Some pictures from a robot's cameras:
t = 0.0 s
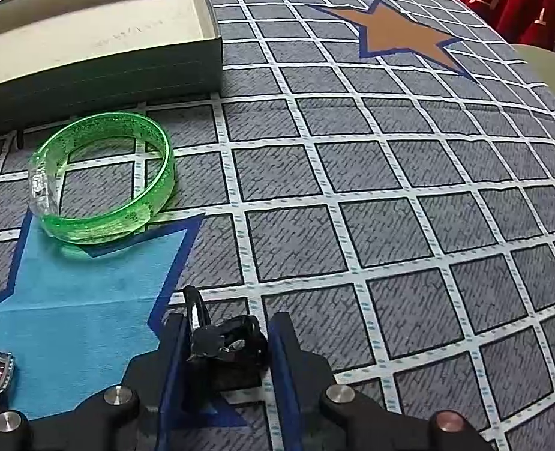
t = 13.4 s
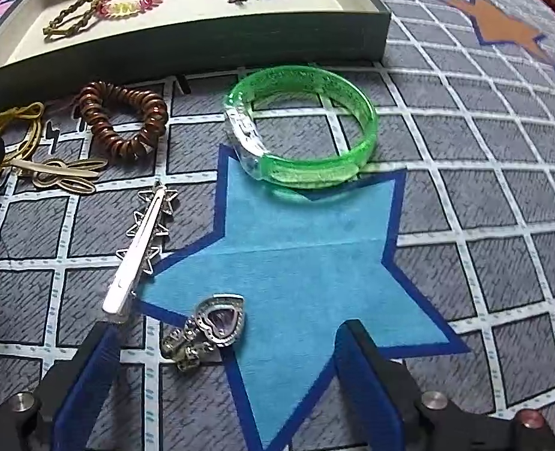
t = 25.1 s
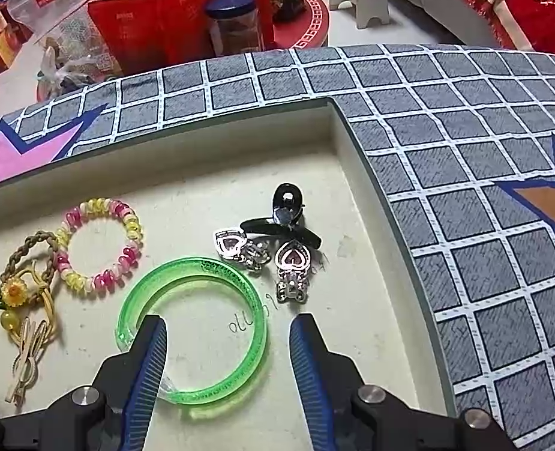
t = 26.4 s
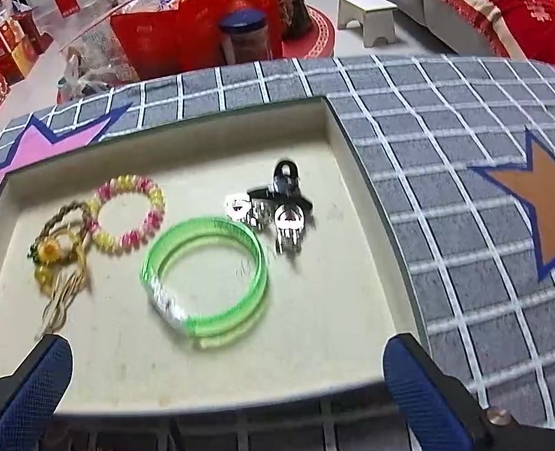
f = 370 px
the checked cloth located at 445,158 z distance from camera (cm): 26.9
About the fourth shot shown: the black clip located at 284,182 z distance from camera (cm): 23.9
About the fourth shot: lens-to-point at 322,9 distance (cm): 183.7
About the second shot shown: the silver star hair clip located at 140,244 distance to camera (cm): 13.5
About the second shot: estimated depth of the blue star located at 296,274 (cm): 13.9
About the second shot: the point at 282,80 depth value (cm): 18.9
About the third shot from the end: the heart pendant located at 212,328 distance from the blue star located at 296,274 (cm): 3.8
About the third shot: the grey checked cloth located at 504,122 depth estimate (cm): 25.4
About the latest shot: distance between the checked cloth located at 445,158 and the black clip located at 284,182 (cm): 13.6
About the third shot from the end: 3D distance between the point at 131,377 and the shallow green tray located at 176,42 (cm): 17.1
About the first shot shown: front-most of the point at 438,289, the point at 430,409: point at 430,409
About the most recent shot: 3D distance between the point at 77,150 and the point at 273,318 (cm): 21.0
